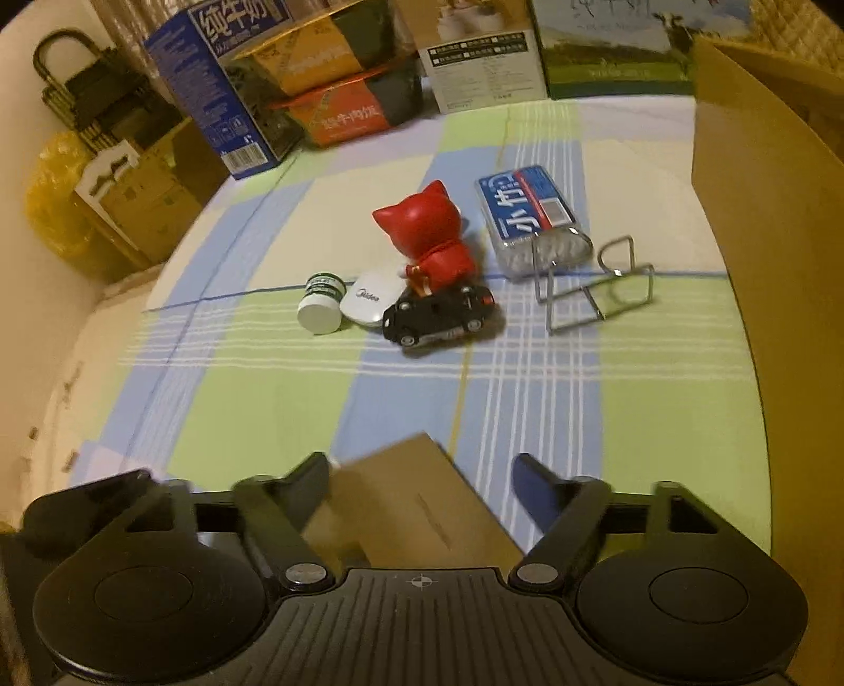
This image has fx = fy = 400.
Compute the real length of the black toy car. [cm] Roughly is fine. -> 6 centimeters
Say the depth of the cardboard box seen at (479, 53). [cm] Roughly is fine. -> 32 centimeters
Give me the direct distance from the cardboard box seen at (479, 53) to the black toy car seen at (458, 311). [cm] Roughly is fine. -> 32 centimeters
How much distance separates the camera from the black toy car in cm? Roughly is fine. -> 22 centimeters
